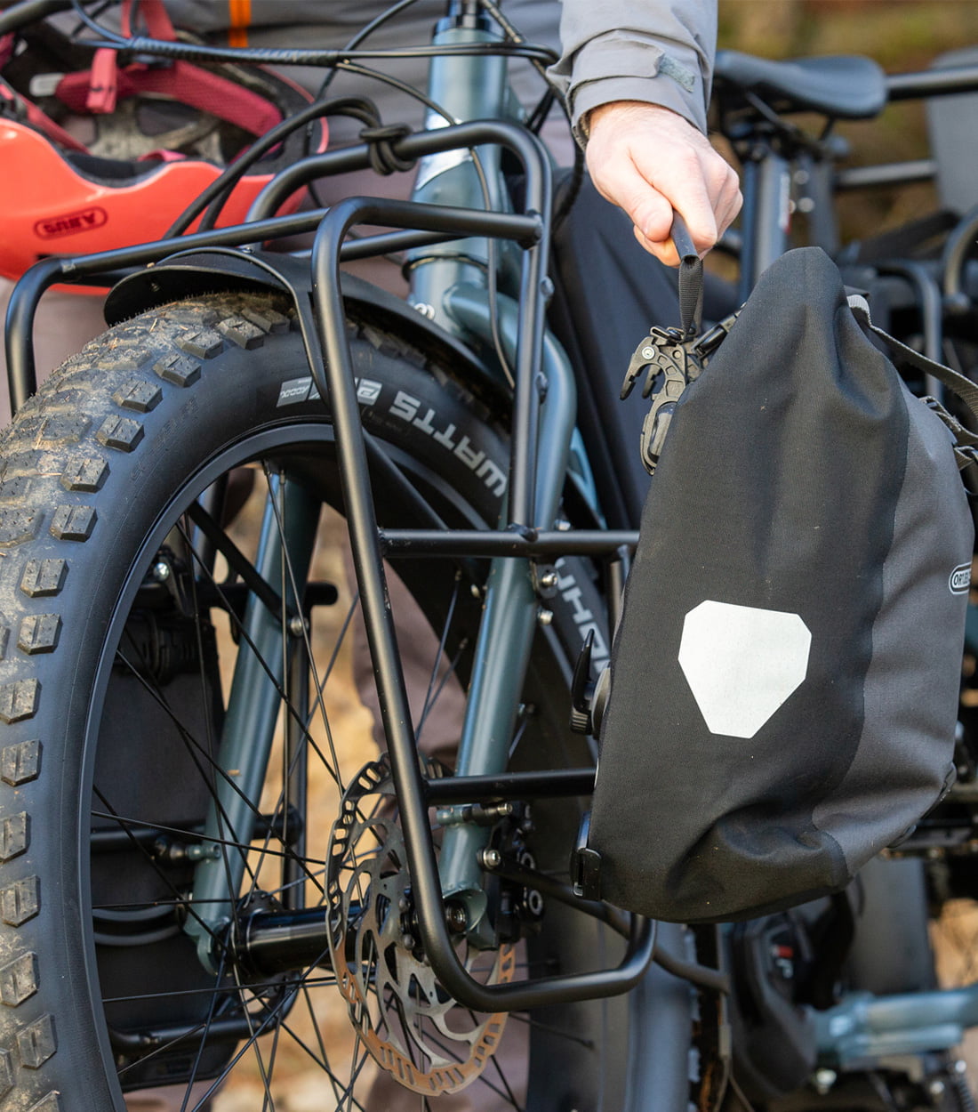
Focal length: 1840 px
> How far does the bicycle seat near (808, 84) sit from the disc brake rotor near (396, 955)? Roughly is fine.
~106 cm
